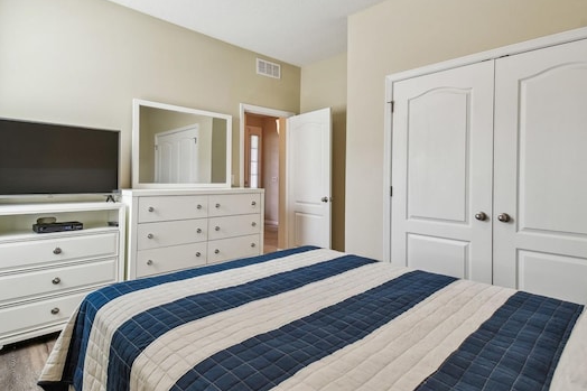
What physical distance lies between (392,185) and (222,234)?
65.7 inches

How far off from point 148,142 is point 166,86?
623mm

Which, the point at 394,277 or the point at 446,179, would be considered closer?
the point at 394,277

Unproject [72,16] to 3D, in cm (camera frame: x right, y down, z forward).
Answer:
(-187, -151, 253)

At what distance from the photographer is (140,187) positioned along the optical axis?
2970 millimetres

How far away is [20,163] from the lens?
2.20 meters

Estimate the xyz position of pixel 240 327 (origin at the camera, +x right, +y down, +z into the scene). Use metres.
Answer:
(-0.16, 0.40, 0.98)

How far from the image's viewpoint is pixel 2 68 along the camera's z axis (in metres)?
2.23

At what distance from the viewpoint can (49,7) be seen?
2.42m

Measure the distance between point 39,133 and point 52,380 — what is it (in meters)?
1.86

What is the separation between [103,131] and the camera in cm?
260

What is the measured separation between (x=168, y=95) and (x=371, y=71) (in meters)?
2.01

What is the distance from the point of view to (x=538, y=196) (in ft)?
6.94

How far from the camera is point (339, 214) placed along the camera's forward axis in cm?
403

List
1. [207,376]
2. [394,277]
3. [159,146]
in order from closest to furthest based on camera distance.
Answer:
[207,376], [394,277], [159,146]

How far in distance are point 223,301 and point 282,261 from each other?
0.60m

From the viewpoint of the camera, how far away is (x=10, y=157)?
215 cm

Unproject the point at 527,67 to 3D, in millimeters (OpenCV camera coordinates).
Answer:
(1495, -825, 2113)

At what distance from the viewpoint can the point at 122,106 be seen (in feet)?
9.38

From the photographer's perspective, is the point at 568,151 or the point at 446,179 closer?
the point at 568,151

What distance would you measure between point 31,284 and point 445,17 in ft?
11.6

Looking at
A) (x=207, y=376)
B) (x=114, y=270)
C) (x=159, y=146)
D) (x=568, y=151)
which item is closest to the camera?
(x=207, y=376)

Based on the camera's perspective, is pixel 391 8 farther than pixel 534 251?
Yes
